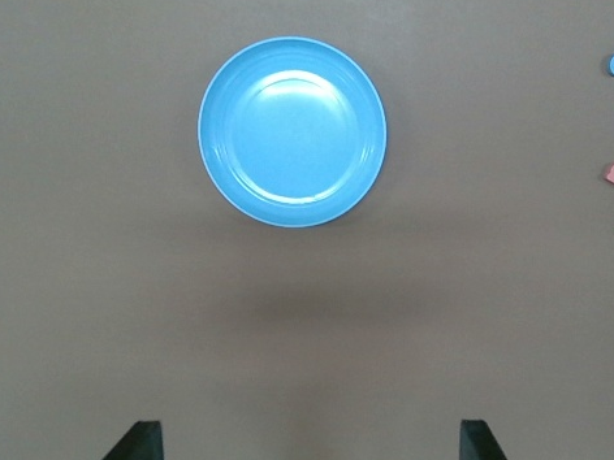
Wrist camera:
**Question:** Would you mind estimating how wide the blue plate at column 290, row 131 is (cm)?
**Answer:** 19.8 cm

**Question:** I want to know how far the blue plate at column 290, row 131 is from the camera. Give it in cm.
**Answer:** 54.4 cm

